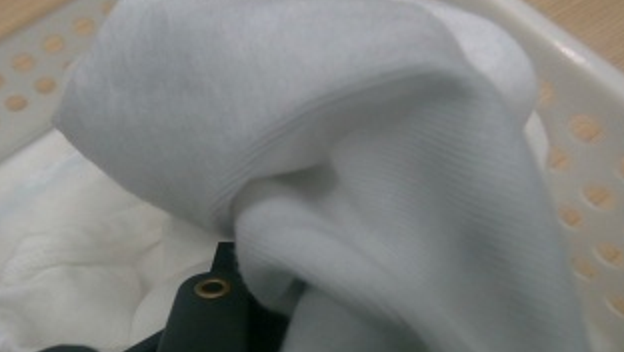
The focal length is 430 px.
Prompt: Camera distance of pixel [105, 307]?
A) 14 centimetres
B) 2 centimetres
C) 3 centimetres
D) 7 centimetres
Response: A)

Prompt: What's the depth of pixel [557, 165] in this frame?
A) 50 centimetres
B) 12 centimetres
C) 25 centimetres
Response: B)

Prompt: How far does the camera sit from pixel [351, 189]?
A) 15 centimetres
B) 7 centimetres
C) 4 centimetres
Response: B)

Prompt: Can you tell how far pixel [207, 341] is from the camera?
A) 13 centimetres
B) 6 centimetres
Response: B)

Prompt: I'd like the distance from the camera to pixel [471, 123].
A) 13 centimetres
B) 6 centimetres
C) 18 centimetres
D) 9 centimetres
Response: B)

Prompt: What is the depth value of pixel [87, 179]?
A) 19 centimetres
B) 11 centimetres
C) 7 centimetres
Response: A)

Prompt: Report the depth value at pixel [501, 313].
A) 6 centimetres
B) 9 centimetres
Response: A)

